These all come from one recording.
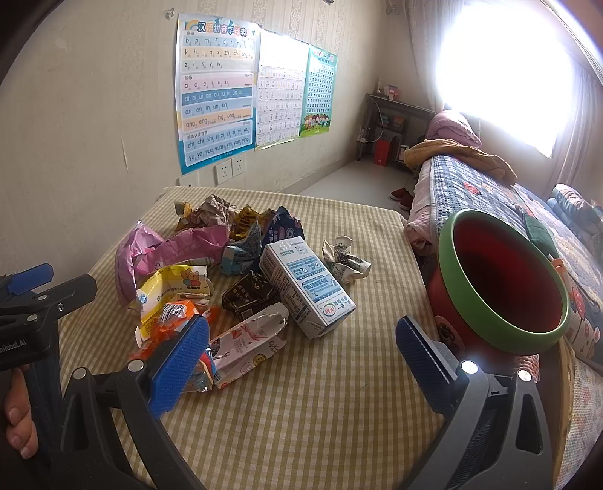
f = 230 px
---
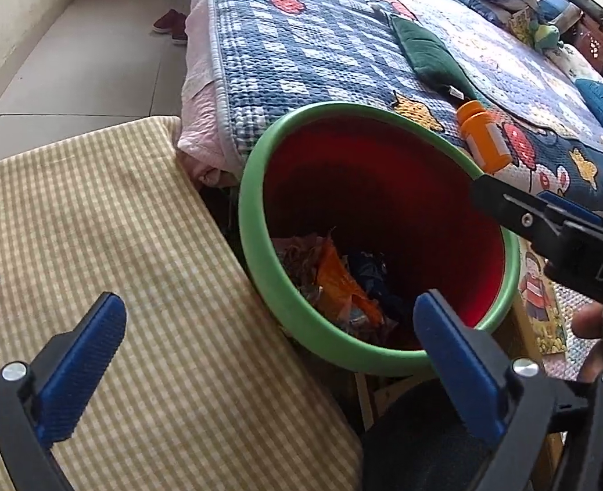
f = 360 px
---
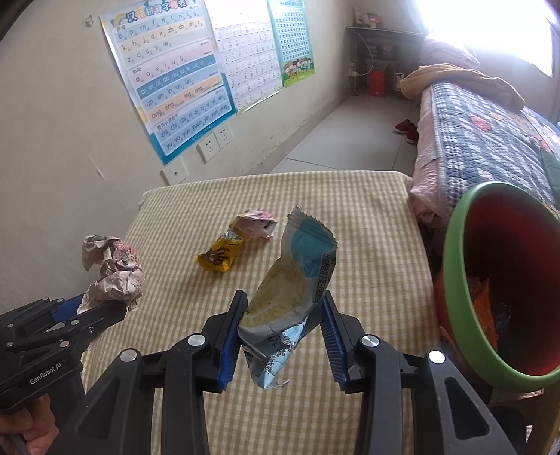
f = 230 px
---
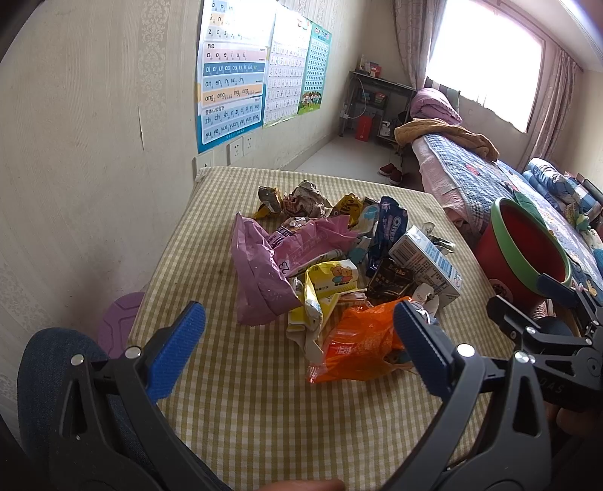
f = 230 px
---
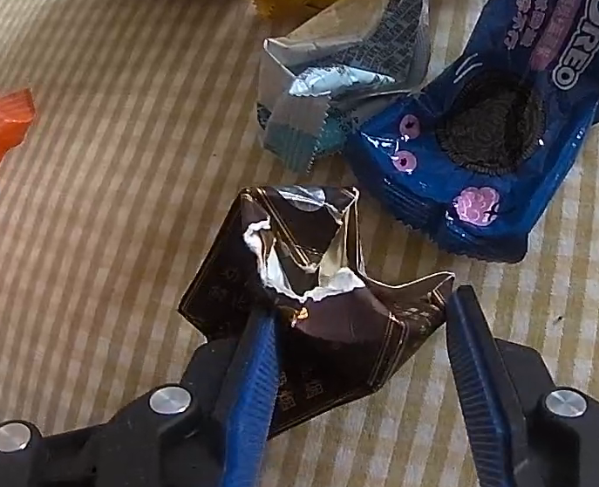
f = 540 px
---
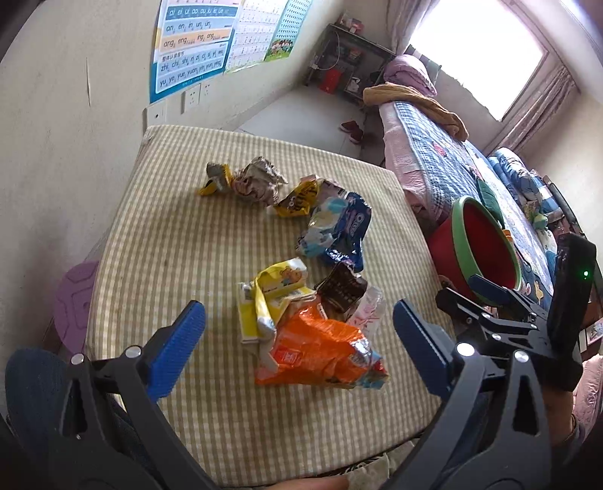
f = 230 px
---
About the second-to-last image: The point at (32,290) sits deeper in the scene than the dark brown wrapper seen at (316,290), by 0.087 m.
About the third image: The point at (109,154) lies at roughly 0.511 m from the camera.
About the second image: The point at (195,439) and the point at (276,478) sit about 0.069 m from each other.
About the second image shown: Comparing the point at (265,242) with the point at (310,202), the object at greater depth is the point at (310,202).
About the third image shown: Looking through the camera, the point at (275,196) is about 0.392 m away.
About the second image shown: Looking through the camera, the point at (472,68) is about 0.772 m away.
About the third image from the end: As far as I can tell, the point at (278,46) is 0.735 m from the camera.
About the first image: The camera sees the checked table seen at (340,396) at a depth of 0.196 m.
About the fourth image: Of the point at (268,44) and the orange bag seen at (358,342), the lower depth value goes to the orange bag seen at (358,342).
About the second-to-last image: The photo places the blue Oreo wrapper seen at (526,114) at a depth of 0.149 m.
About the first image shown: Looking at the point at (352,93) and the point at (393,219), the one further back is the point at (352,93).
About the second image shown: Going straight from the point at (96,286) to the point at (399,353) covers 0.245 m.
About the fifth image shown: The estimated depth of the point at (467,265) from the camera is 0.153 m.
